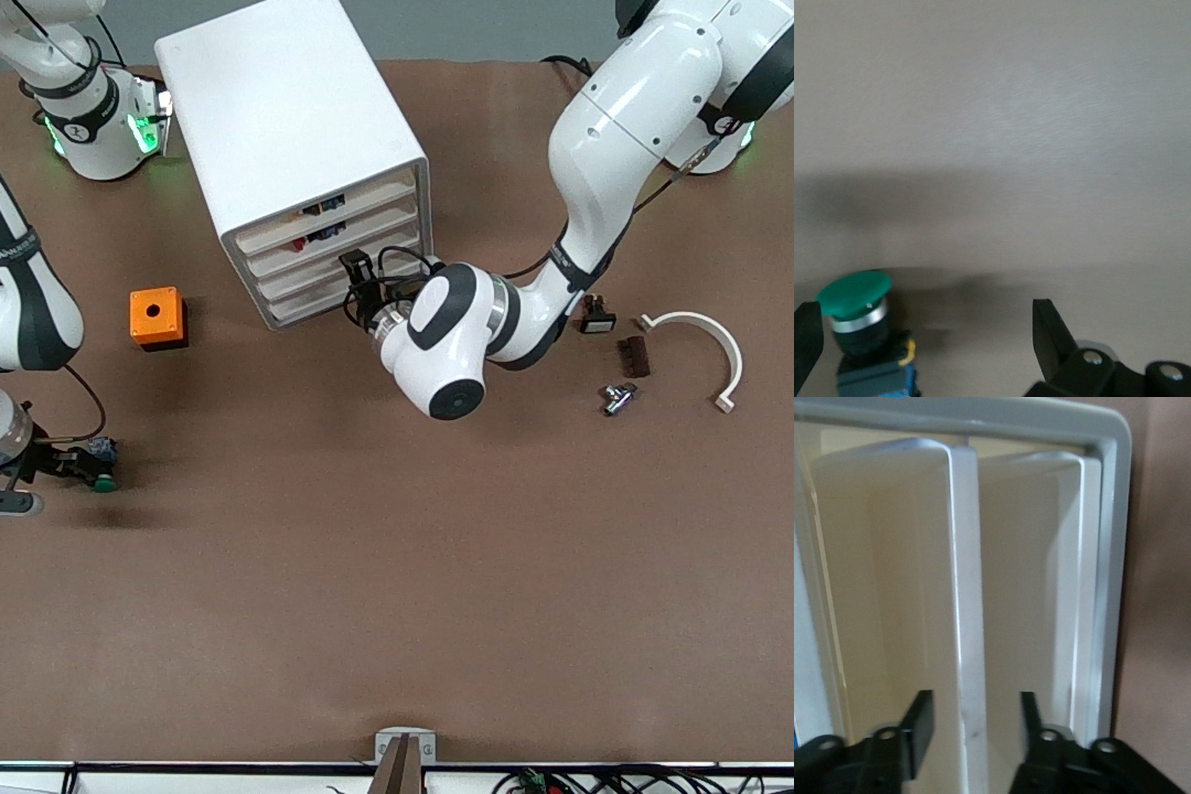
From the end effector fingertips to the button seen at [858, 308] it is 3 cm.
